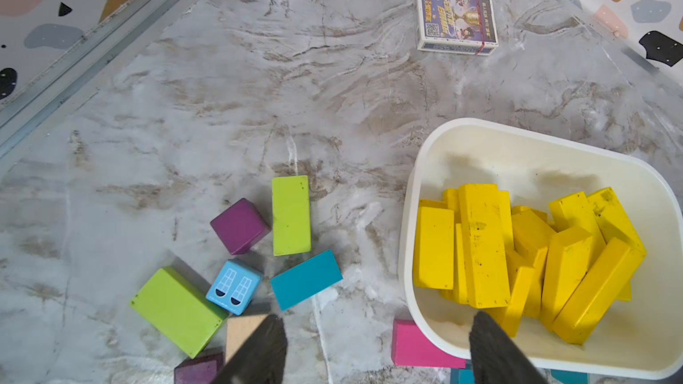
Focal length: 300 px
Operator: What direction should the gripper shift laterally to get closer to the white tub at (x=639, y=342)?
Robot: right
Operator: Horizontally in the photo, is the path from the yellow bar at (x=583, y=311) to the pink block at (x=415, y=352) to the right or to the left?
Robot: left
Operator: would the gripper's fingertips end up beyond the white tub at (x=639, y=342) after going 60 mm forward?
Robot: nope
